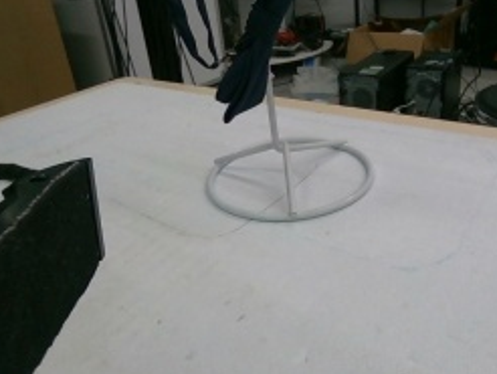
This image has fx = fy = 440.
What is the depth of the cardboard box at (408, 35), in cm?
247.1
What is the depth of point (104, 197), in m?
0.372
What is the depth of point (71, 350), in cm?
22.5
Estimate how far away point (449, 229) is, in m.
0.278
